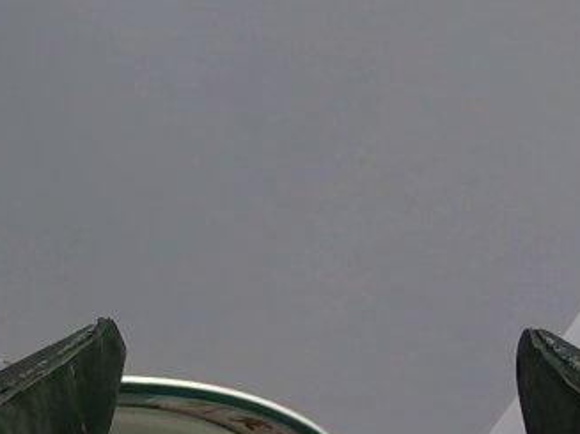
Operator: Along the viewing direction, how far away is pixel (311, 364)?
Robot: ~95.4 cm
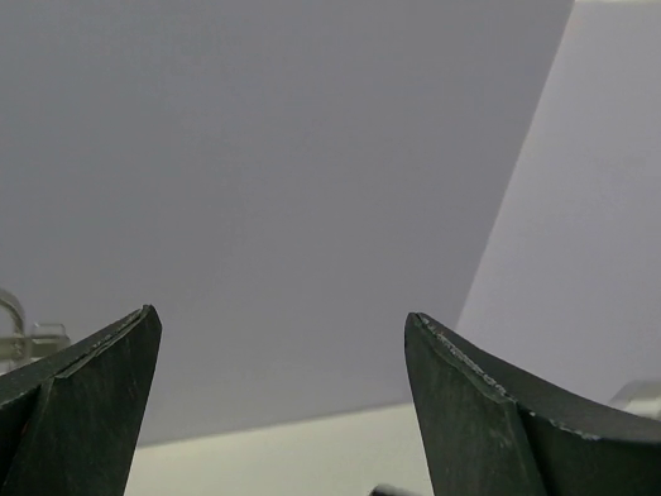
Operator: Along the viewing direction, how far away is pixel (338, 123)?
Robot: ~77.0 cm
